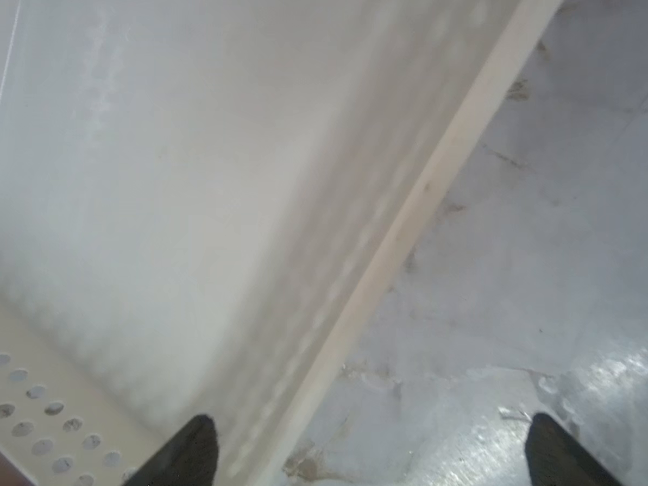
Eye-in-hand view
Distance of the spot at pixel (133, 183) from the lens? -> 21.3 cm
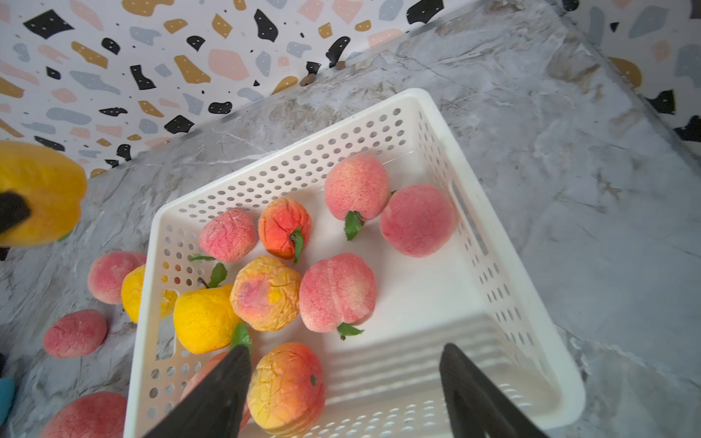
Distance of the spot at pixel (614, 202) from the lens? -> 22.6 cm
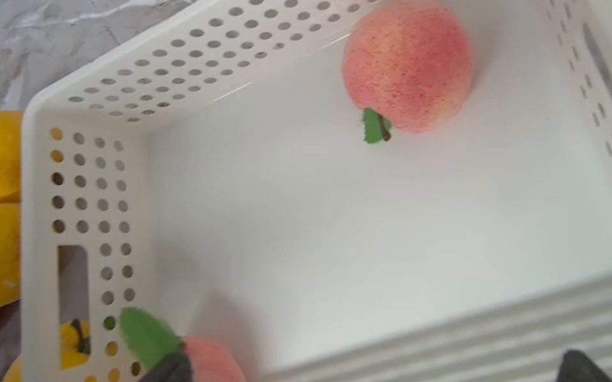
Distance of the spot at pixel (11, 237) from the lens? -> 36.3 cm
